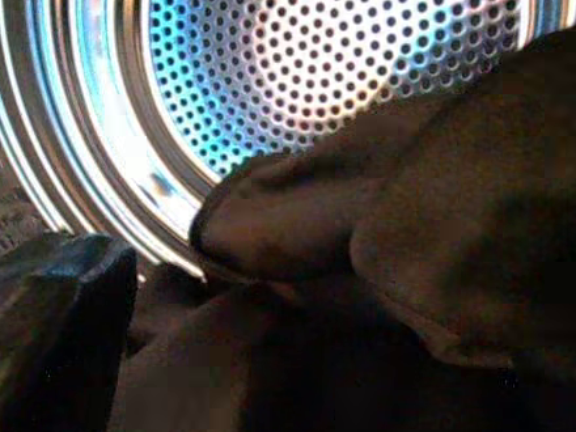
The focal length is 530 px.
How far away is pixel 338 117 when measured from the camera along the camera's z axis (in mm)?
479

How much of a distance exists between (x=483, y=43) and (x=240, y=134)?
221 mm

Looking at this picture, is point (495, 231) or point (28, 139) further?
point (28, 139)

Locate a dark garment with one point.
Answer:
(461,321)

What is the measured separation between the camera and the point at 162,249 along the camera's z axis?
0.49 m

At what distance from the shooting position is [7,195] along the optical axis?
0.45 m

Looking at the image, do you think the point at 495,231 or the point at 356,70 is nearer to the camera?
the point at 495,231

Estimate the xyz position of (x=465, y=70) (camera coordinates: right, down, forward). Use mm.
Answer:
(142, -117, 440)

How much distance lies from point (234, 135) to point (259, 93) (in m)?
0.05

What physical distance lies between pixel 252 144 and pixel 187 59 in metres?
0.10

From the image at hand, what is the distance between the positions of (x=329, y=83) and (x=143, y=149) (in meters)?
0.19

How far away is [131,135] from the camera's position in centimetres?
49.9

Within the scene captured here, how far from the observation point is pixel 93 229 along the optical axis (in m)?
0.47

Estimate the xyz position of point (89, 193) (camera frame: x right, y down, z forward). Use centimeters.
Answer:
(-18.4, -2.1, 48.0)

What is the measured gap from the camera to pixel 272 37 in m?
0.48

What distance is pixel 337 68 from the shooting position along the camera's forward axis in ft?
1.54

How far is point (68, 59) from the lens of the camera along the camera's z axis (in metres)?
0.46
